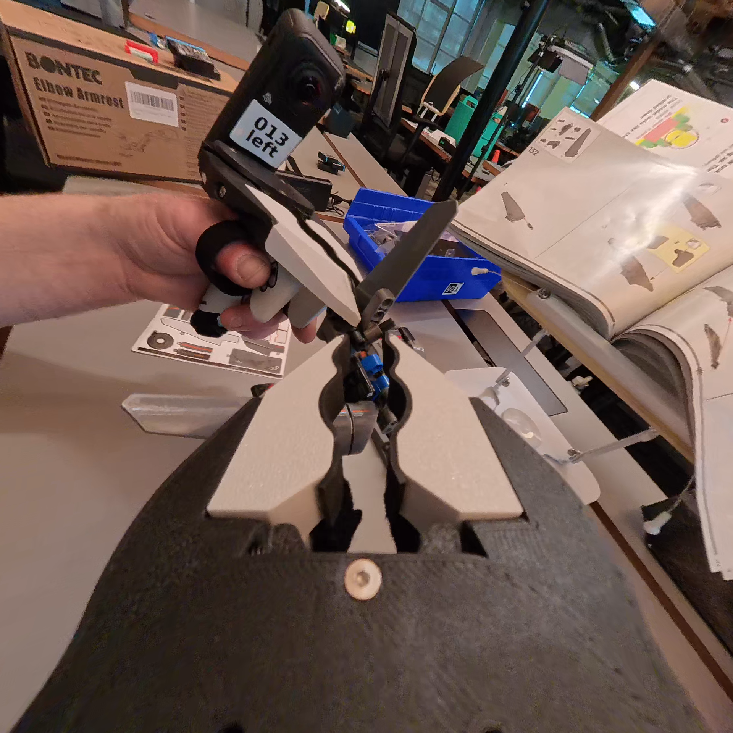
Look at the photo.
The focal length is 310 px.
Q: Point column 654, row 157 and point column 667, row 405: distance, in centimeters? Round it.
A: Just about 27 cm.
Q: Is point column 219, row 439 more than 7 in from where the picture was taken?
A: no
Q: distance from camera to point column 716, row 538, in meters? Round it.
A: I'd estimate 0.23 m.
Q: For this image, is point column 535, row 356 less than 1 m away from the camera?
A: yes
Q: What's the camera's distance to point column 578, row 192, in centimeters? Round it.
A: Point column 578, row 192 sits about 34 cm away.
